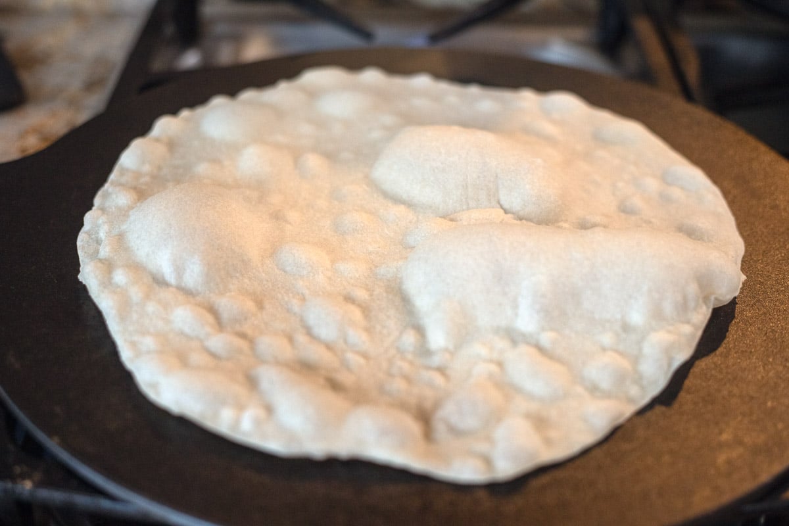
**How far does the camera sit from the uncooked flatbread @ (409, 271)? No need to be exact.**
32 cm from the camera.

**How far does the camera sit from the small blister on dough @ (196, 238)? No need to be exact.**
32 cm from the camera.

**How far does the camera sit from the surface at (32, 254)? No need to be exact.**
34 cm from the camera.

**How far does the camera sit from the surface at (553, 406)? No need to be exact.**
29 cm from the camera.

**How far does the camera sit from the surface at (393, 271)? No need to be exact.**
33 cm from the camera.

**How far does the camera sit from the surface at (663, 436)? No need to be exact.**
29 cm from the camera.

